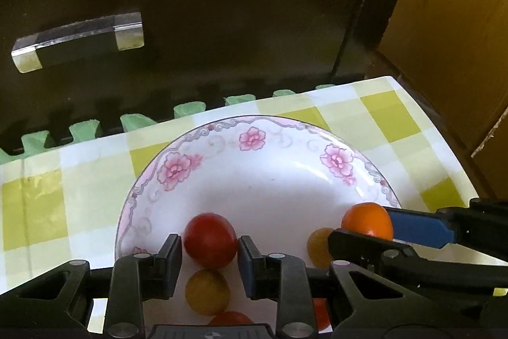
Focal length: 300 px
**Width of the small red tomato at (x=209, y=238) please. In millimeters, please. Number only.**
30

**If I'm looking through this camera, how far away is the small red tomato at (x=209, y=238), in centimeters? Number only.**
14

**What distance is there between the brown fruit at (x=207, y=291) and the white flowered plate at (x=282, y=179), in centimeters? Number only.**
10

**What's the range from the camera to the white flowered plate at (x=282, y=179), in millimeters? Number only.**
208

